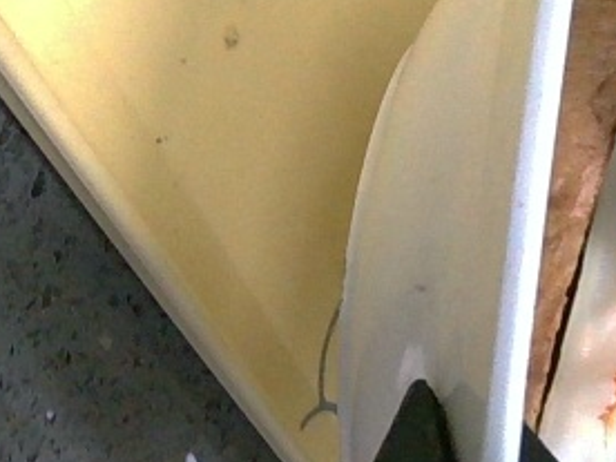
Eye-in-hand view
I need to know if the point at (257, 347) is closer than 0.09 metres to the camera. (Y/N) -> N
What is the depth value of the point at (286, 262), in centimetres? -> About 17.3 centimetres from the camera.
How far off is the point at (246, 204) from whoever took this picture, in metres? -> It's about 0.160 metres away.
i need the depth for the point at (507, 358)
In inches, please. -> The point at (507, 358) sits about 2.8 inches away.
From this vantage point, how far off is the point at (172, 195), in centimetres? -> Looks like 14.4 centimetres.
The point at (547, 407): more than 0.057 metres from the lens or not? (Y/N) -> Y
